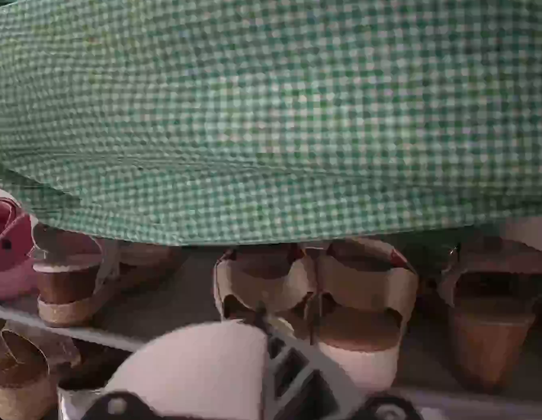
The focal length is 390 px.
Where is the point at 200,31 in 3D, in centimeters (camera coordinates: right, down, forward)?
(-3.5, -8.9, 19.0)

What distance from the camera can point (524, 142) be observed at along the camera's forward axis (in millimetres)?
167

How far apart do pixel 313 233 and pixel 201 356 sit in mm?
146

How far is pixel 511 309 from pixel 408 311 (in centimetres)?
7.4

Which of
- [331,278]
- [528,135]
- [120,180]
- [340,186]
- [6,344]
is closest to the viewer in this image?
[528,135]

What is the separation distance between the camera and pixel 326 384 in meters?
0.088

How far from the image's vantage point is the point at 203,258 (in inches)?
20.03

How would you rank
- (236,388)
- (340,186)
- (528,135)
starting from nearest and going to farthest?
(236,388)
(528,135)
(340,186)

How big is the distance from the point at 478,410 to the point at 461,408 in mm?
12

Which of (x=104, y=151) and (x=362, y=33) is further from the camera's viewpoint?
(x=104, y=151)

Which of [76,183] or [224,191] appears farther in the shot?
[76,183]

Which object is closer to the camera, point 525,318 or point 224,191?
point 224,191

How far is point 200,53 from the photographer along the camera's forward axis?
196mm

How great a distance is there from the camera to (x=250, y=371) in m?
0.094

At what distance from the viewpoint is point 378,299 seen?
0.315 meters

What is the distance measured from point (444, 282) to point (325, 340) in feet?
0.359

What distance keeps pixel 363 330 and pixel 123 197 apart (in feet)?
0.645

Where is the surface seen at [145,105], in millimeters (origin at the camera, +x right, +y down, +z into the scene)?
(-67, -56, 204)

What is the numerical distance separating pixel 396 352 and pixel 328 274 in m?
0.086

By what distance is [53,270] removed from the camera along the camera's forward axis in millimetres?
334

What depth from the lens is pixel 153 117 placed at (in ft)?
0.664

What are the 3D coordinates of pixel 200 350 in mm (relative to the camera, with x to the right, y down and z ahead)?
(-18, 36, 98)

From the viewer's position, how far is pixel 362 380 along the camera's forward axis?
261 millimetres
